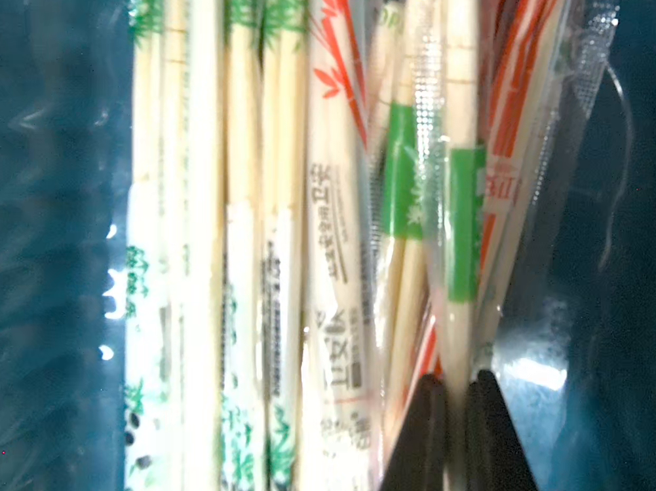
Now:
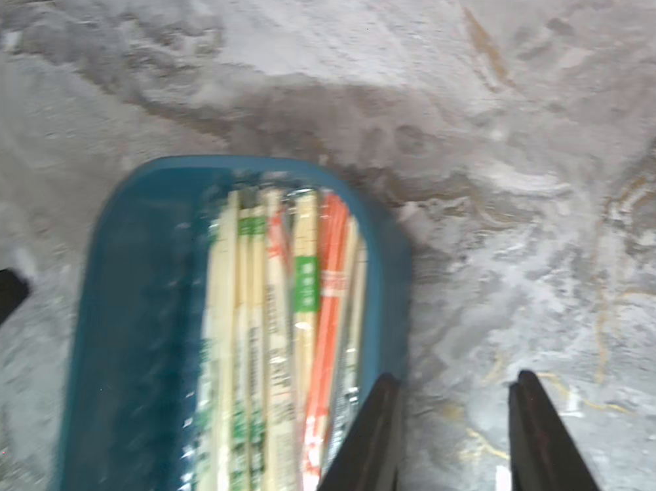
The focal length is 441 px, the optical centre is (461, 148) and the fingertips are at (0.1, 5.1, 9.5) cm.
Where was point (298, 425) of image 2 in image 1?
[382, 461]
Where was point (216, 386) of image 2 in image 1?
[174, 357]
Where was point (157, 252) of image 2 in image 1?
out of view
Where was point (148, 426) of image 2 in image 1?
[7, 416]
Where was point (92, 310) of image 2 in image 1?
out of view
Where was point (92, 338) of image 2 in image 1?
out of view
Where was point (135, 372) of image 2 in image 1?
out of view
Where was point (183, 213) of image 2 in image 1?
out of view
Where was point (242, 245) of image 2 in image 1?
[237, 53]
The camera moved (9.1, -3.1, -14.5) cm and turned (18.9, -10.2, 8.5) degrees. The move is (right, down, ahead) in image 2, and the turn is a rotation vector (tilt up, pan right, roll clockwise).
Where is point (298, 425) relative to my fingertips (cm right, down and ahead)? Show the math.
In image 1: (382, 461)
Lens distortion: small
With the camera's turn undone = (382, 461) rotated by (-18.9, 10.2, -8.5) degrees = (525, 762)
Shift in y = 762 − 425 = 337 px
Pixels from centre = 762 − 148 = 614 px
Depth = (focal length × move down − pixels from centre × move ahead) / shift = (441 × (-3.1) − 614 × (-14.5)) / 337 = (-1367.1 − (-8903)) / 337 = 7535.9 / 337 = 22.4 cm
Right of the camera ≈ -8.2 cm
Down from the camera ≈ 13.2 cm
Offset = (right, down, depth) − fingertips = (-8.2, 13.2, 22.4) − (0.1, 5.1, 9.5) = (-8.3, 8.1, 12.9) cm
Is that point where the fingertips would close? no
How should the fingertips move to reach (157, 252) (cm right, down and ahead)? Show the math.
In image 1: out of view, so can't triangulate
Estimated depth ≈ 24.5 cm
Right of the camera ≈ -16.9 cm
Down from the camera ≈ 5.4 cm
Offset = (right, down, depth) − fingertips = (-16.9, 5.4, 24.5) − (0.1, 5.1, 9.5) = (-17.0, 0.3, 15.0) cm
Is that point where the fingertips would close? no
